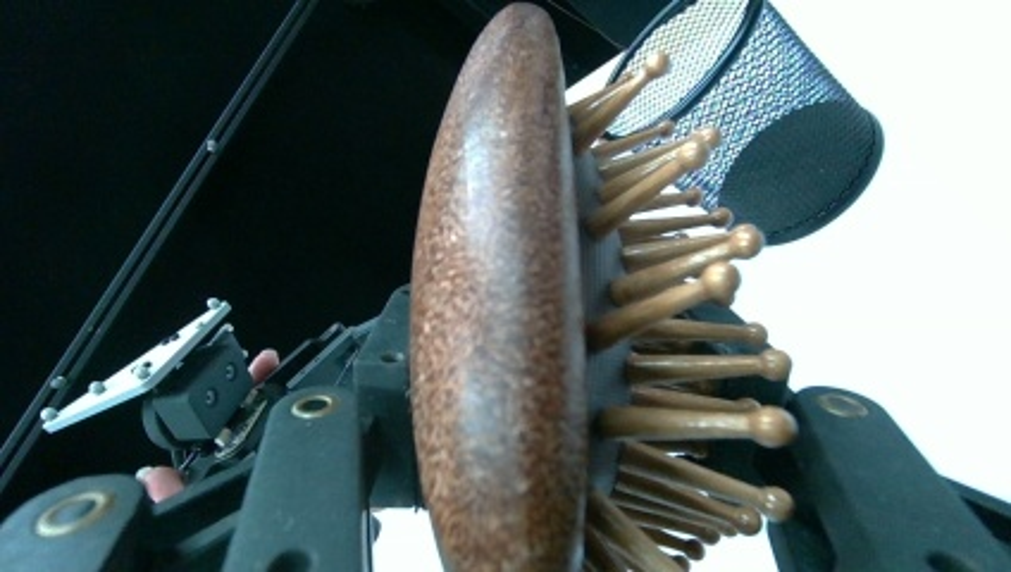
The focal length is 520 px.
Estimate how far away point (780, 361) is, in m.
0.070
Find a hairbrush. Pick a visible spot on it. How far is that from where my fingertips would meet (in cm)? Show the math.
Where the fingertips would meet: pixel (545, 315), depth ≈ 11.2 cm
Hairbrush: pixel (501, 311), depth ≈ 5.4 cm
Ahead = object depth - fingertip depth = 5.4 - 11.2 = -5.8 cm
Right of the fingertips ≈ -0.9 cm
Down from the fingertips ≈ -0.4 cm
Distance = √(ahead² + right² + down²) = √((-5.8)² + (-0.9)² + (-0.4)²) = 5.9 cm
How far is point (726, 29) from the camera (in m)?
0.235
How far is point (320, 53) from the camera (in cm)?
129.7
